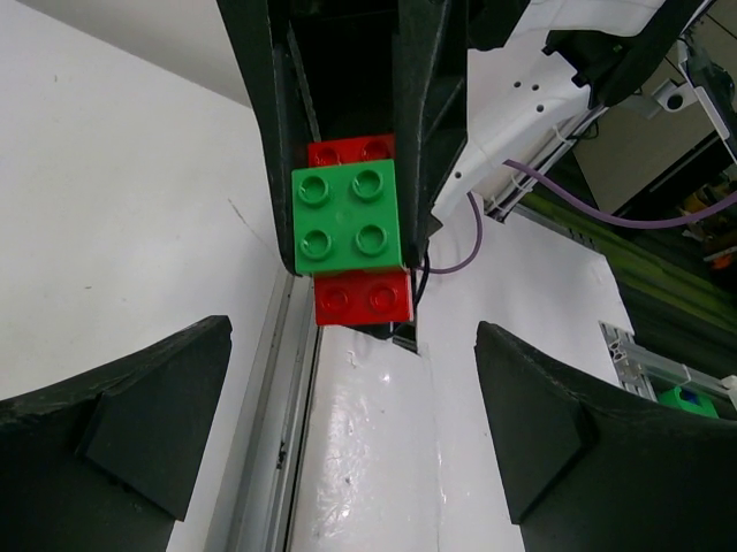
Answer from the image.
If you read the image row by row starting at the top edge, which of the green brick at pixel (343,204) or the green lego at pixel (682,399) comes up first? the green brick
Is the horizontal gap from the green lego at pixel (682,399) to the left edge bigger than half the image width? yes
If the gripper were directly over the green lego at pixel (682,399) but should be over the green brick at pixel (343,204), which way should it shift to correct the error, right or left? left
